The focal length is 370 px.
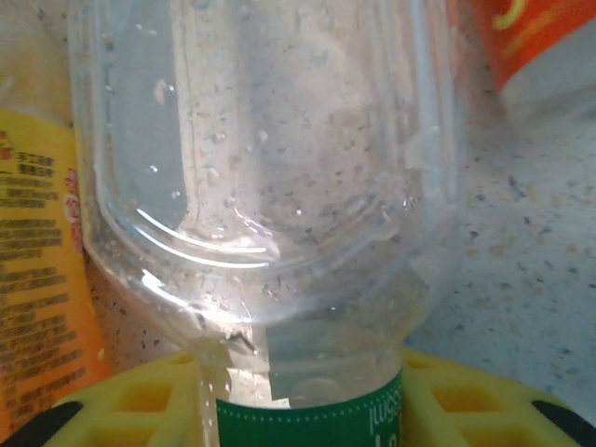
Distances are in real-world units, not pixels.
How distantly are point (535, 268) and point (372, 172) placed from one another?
0.052 metres

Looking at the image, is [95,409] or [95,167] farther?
[95,167]

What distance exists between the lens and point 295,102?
110 millimetres

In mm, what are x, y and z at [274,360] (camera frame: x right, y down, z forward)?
(-4, 23, 63)

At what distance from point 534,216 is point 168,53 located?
121 millimetres

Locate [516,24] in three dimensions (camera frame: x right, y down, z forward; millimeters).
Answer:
(53, -49, 88)

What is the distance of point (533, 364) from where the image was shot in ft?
0.328

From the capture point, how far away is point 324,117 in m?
0.108

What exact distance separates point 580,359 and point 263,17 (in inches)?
5.25

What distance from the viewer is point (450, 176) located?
4.01 inches

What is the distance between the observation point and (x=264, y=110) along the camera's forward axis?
4.41 inches

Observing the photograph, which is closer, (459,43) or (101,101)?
(459,43)

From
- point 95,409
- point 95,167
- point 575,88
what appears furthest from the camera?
point 95,167

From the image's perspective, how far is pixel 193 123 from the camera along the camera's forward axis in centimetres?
11.7

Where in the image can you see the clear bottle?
(270, 168)

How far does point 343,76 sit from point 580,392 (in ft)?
0.359

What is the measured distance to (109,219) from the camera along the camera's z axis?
12.2 cm

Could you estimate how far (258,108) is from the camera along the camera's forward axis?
112mm
